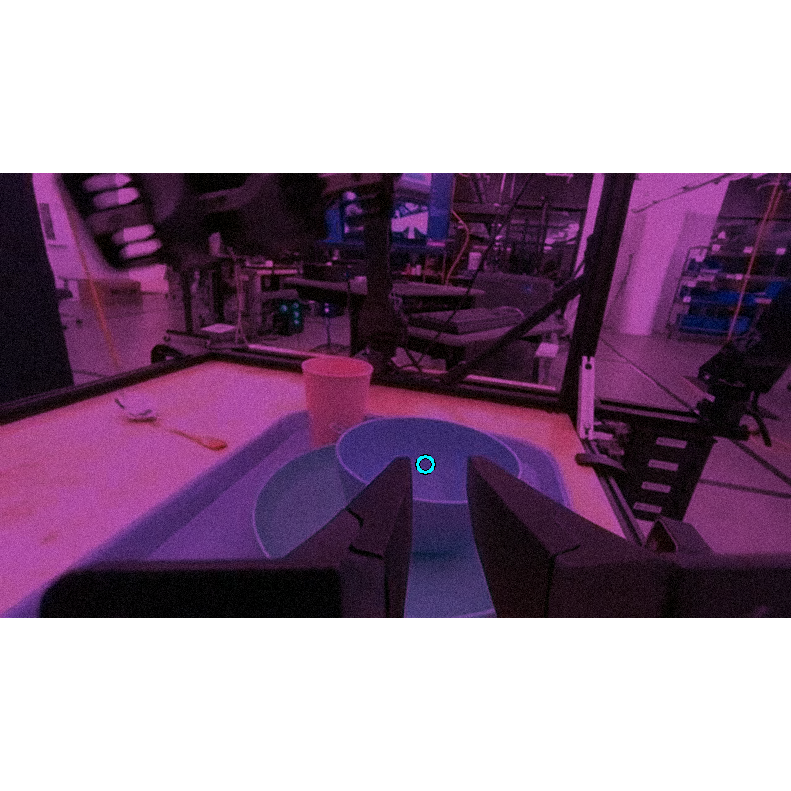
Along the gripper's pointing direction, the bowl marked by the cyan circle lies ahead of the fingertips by 24.3cm.
